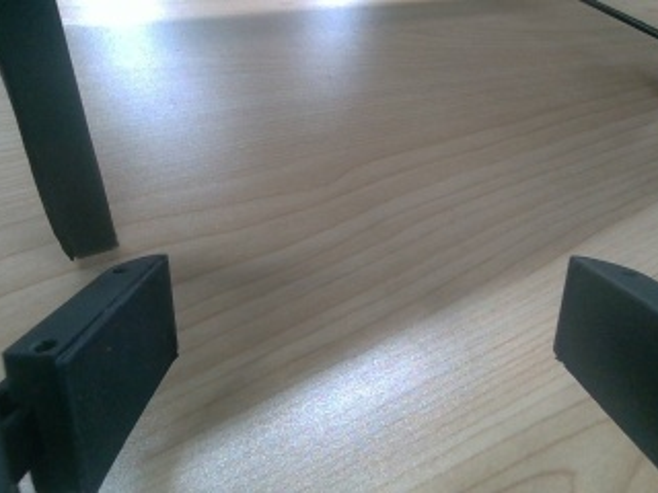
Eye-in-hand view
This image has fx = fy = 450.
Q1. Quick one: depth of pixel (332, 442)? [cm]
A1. 11.3

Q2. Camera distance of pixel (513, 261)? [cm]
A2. 16.7

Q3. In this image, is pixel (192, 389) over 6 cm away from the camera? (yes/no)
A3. Yes.

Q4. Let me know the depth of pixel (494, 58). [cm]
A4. 28.7

